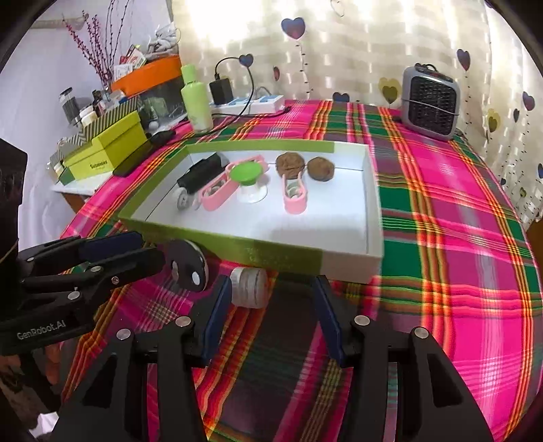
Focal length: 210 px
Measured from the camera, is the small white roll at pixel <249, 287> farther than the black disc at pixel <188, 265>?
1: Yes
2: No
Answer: 2: No
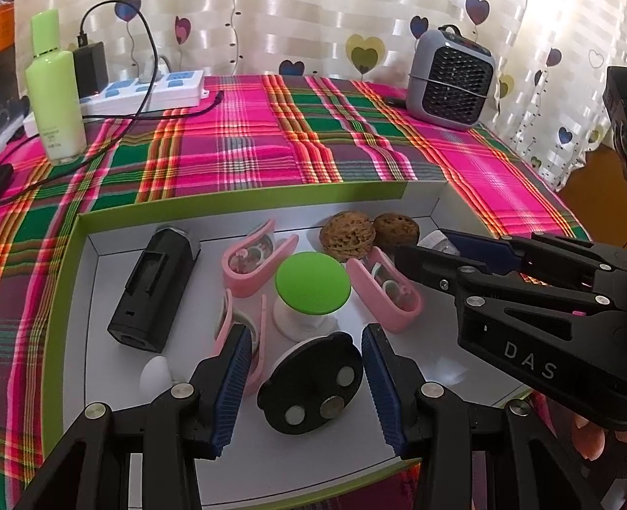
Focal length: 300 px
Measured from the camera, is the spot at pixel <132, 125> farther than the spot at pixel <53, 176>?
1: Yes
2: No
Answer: 1: Yes
